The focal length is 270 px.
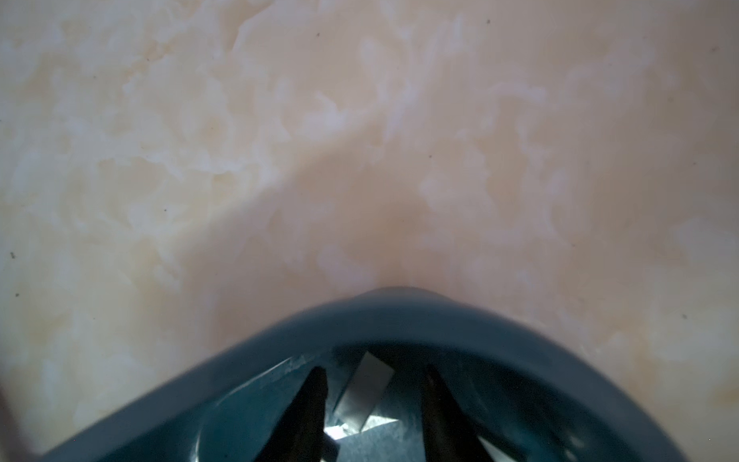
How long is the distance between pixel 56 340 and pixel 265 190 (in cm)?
12.4

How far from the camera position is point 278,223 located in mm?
113

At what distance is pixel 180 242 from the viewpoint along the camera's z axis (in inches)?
4.68

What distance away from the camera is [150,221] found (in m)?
0.12

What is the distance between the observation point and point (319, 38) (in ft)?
0.35

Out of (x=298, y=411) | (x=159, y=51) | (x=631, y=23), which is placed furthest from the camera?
(x=159, y=51)

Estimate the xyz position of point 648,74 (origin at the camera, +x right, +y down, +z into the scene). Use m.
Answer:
(0.099, -0.052, 0.094)

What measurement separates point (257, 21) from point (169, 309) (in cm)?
12.3

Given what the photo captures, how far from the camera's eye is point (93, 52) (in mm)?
122

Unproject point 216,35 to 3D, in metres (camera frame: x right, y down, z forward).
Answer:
(-0.065, -0.078, 0.114)

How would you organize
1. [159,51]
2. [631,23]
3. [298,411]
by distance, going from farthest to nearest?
[159,51] > [631,23] > [298,411]

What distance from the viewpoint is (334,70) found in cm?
10.8

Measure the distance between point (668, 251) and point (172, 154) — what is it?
19.8 centimetres

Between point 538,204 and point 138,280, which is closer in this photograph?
point 538,204

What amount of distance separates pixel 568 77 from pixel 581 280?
0.229 feet

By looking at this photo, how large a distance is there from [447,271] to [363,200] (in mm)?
42

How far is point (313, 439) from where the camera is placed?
78 millimetres

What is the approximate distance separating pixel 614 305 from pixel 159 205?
0.19 metres

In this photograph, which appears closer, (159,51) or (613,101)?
(613,101)

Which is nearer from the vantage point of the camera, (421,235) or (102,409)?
(421,235)

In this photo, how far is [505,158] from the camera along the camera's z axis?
10.0 centimetres

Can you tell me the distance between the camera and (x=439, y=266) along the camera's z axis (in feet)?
0.34

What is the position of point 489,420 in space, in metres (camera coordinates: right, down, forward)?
(0.044, 0.065, 0.099)
